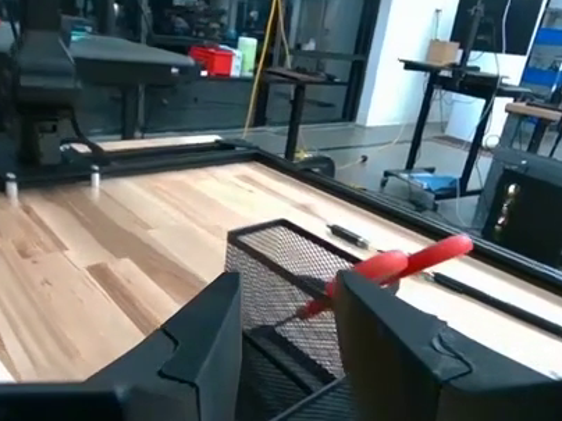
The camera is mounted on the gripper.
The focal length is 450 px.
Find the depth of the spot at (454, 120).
491.7 cm
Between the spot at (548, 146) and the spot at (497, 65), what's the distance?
69.0 cm
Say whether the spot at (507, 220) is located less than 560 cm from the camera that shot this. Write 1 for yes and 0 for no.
1
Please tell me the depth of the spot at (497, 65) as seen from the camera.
324.9 cm
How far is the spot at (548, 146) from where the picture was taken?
333.0 cm
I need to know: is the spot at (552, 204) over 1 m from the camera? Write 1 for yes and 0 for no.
1
